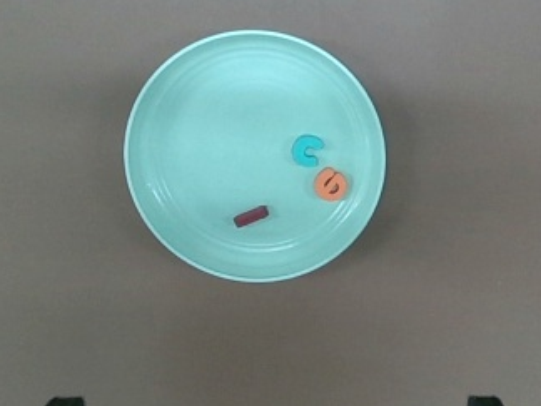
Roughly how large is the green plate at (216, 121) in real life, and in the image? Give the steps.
Actual size ≈ 19.7 cm
Edge pixels: (124, 156), (384, 156)
Size in pixels = 384 - 124 = 260 px
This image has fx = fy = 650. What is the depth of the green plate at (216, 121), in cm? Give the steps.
Distance = focal length · actual size / size in pixels = 650 · 19.7 / 260 = 49.2 cm
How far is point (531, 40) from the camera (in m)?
0.497
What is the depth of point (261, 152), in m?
0.512
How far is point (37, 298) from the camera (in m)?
0.544
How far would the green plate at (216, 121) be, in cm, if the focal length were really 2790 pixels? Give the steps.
Distance = focal length · actual size / size in pixels = 2790 · 19.7 / 260 = 211.4 cm
